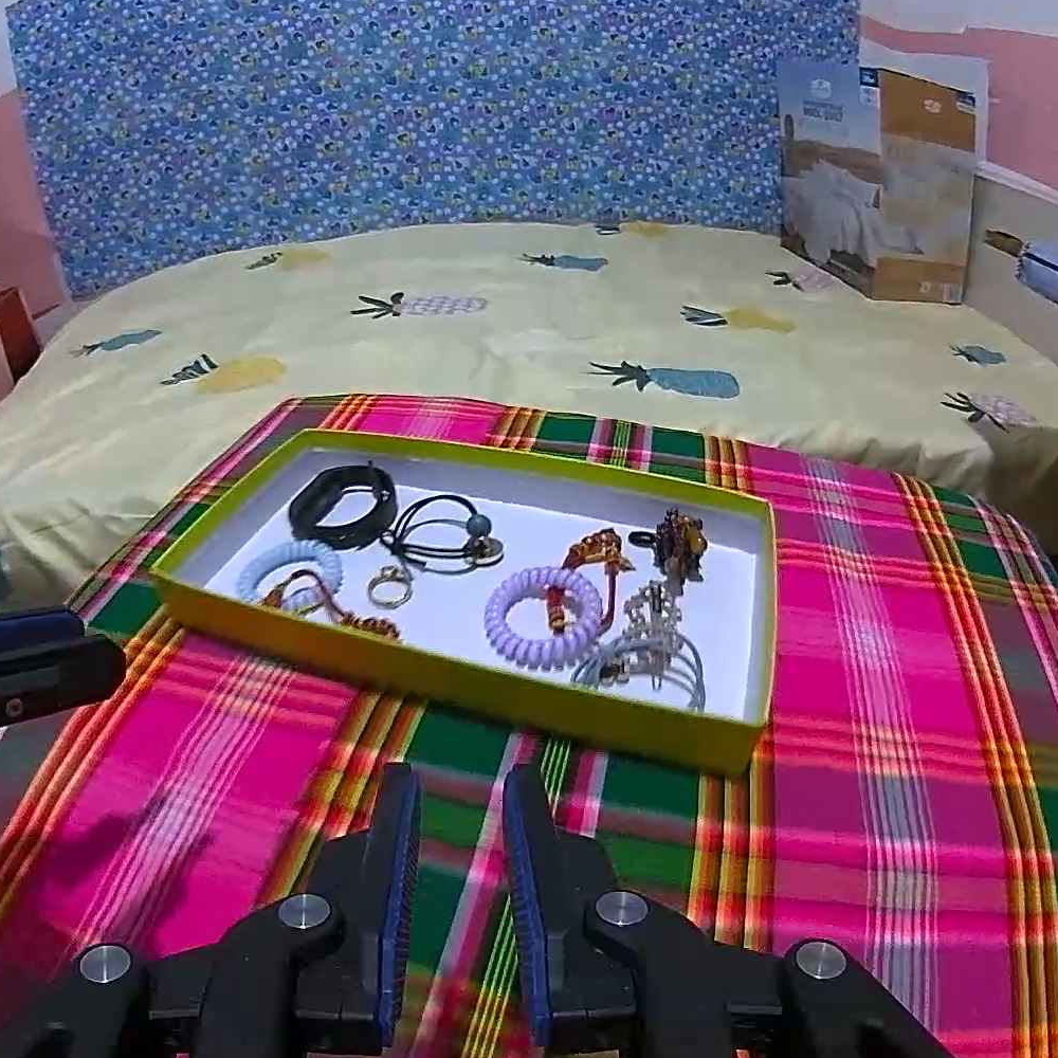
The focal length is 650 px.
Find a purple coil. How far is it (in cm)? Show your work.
Pixel: (540, 653)
Endpoints: (485, 617), (601, 617)
Size in pixels = 601 - 485 = 116 px
Real size ≈ 5.3 cm
Distance from the camera = focal length × real size / size in pixels = 650 × 5.3 / 116 = 29.7 cm
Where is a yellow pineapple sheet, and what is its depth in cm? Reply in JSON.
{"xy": [698, 328], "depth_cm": 80.6}
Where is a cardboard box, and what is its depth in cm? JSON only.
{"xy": [880, 151], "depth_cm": 79.7}
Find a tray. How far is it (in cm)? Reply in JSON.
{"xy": [540, 500], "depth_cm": 36.0}
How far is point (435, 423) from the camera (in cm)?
44.3
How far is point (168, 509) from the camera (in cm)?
39.0
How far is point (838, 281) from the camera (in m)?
1.08
